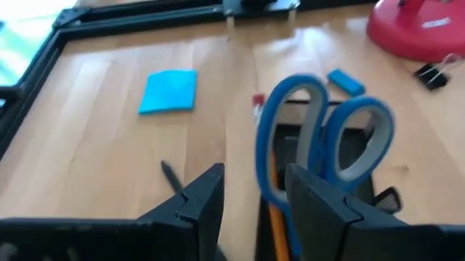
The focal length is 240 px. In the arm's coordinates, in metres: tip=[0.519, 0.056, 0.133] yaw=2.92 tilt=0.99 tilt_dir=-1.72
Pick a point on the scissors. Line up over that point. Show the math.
Scissors: at (318, 144)
Going straight down, the gripper lands at: (262, 239)
Error right in the image ≈ 0.037 m
Error up in the image ≈ 0.027 m
Image right, in the arm's axes = (cos(yaw), sin(yaw)) = (cos(2.92), sin(2.92)) = (-0.976, 0.220)
Image up, in the arm's axes = (-sin(yaw), cos(yaw)) = (-0.220, -0.976)
Move = error right × image right + error up × image up = 0.037 × (-0.976, 0.220) + 0.027 × (-0.220, -0.976) = (-0.042, -0.018) m
Goal = tip + move = (0.519, 0.056) + (-0.042, -0.018) = (0.477, 0.038) m
Distance to move = √((-0.042)² + (-0.018)²) = 0.046 m
Lined up to begin with (within 0.02 m)? 0.046 ≥ 0.02, so no
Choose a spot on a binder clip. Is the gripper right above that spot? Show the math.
Binder clip: at (431, 76)
Going straight down, the gripper lands at: (262, 239)
Error right in the image ≈ 0.224 m
Error up in the image ≈ 0.179 m
Image right, in the arm's axes = (cos(yaw), sin(yaw)) = (cos(2.92), sin(2.92)) = (-0.976, 0.220)
Image up, in the arm's axes = (-sin(yaw), cos(yaw)) = (-0.220, -0.976)
Move = error right × image right + error up × image up = 0.224 × (-0.976, 0.220) + 0.179 × (-0.220, -0.976) = (-0.258, -0.125) m
Goal = tip + move = (0.519, 0.056) + (-0.258, -0.125) = (0.261, -0.069) m
Distance to move = √((-0.258)² + (-0.125)²) = 0.287 m
Lined up (within 0.02 m)? 0.287 ≥ 0.02, so no
